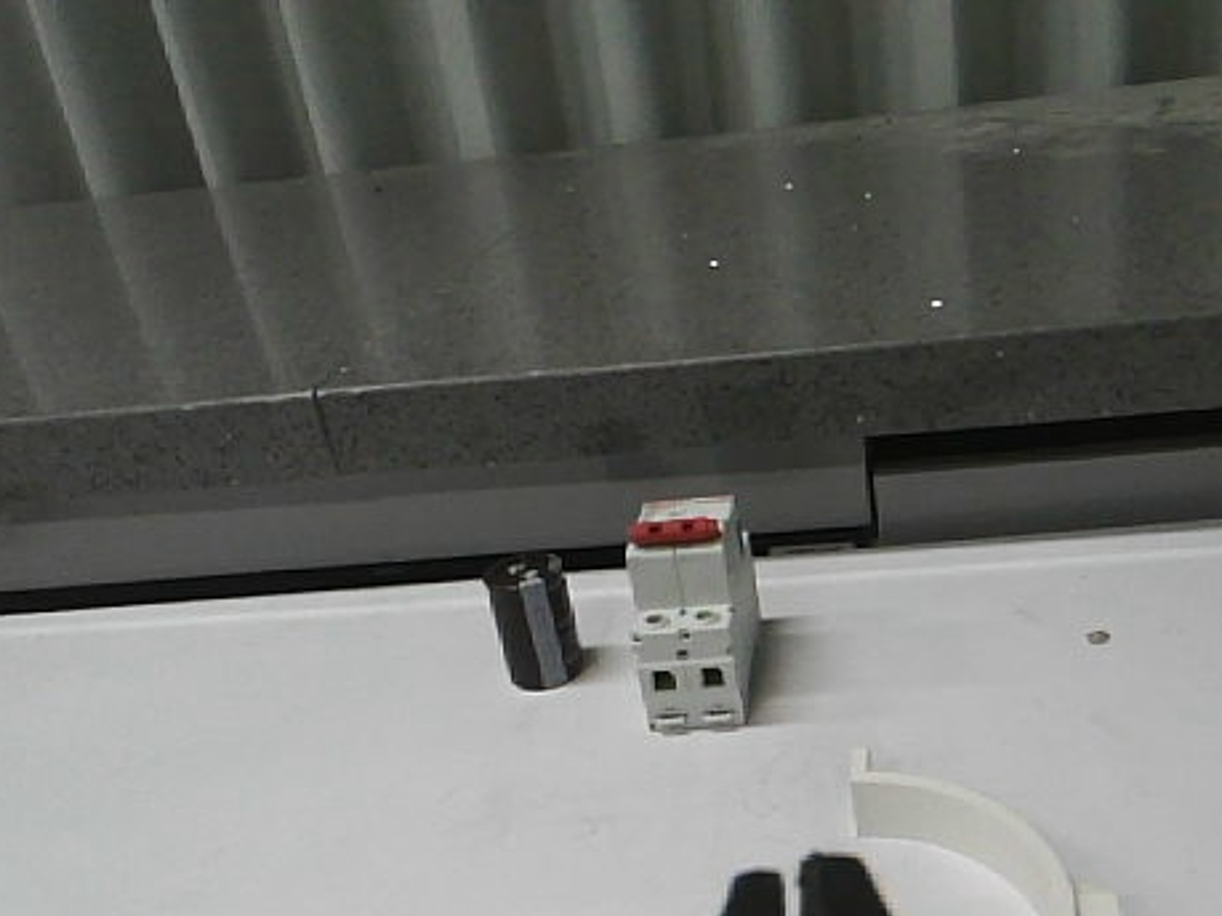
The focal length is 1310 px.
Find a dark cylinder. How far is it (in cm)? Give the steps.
Location: (531, 587)
Endpoints: (519, 558), (550, 685)
Span in pixels = sqrt((550 - 519)**2 + (685 - 558)**2) = 131 px
True span ~ 5.0 cm
Depth = focal length * true span / span in pixels = 1310 * 5.0 / 131 = 50.0 cm
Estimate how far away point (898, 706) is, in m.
0.467
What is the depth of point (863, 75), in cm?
104.2
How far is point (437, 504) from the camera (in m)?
0.592
